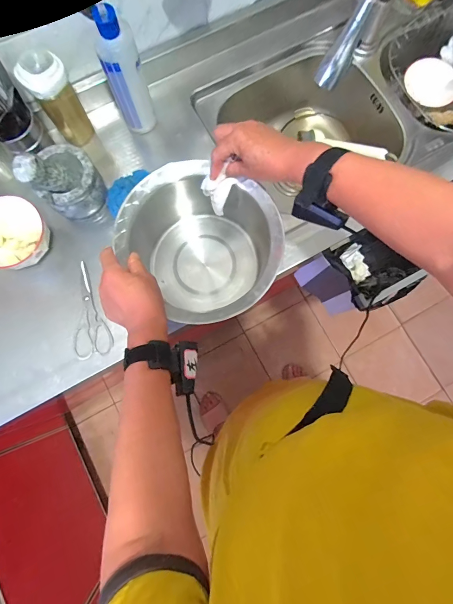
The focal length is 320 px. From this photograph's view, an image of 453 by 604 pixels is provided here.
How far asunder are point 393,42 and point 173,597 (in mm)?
979

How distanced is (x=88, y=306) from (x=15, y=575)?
2.046 ft

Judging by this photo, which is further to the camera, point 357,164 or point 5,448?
point 5,448

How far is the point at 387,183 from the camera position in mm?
313

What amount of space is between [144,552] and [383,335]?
122.5cm

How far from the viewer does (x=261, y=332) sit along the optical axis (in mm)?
1306

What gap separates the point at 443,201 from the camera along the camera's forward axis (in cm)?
27.9

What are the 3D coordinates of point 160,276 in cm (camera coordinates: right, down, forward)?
(-12.2, -4.8, 59.7)

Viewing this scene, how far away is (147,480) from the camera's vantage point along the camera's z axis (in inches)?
11.59

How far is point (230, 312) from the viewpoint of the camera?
455 mm

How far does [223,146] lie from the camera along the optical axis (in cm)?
43.1

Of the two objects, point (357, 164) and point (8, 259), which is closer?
point (357, 164)

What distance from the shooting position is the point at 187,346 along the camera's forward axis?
43.6 centimetres

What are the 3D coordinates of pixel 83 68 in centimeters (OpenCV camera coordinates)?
(-26.0, -42.5, 58.7)

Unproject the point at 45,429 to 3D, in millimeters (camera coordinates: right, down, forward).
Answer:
(-557, 392, 990)

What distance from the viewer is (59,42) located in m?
0.55

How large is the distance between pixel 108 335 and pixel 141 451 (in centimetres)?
31.0

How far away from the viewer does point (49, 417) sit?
3.356 feet

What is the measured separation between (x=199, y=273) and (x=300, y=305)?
0.82m

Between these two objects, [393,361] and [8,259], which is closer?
[8,259]

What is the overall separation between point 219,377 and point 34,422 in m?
0.63

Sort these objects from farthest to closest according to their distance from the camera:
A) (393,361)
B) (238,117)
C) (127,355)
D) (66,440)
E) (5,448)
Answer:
(393,361) > (66,440) > (238,117) > (5,448) > (127,355)

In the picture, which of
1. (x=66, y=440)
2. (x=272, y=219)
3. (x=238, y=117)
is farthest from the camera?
(x=66, y=440)
